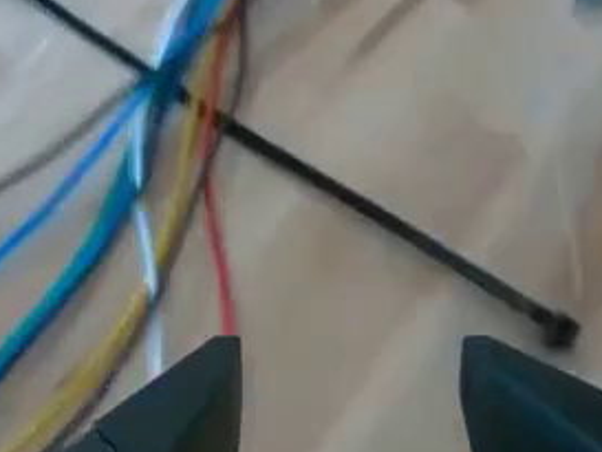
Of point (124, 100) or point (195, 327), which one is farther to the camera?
point (124, 100)

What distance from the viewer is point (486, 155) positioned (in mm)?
212

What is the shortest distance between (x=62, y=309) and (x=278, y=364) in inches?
2.21

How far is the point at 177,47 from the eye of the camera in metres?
0.227

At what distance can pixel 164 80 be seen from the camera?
0.219 m

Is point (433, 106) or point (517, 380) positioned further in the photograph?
point (433, 106)

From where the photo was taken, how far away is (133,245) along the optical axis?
18.9 cm

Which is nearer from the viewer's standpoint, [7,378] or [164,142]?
[7,378]

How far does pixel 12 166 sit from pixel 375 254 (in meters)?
0.105

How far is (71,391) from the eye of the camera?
0.548ft

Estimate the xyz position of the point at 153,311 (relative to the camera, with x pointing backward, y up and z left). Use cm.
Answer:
(-17.9, -2.2, 3.7)

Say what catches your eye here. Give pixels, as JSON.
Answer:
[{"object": "black zip tie", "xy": [334, 188]}]

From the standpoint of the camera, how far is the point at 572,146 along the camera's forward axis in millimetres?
216

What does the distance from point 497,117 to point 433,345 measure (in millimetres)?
79

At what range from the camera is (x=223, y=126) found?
21.1cm

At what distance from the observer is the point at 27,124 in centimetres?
20.7

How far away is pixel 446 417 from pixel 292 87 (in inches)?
4.29

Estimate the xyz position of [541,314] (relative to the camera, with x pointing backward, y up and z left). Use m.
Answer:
(-0.185, -0.023, -0.062)
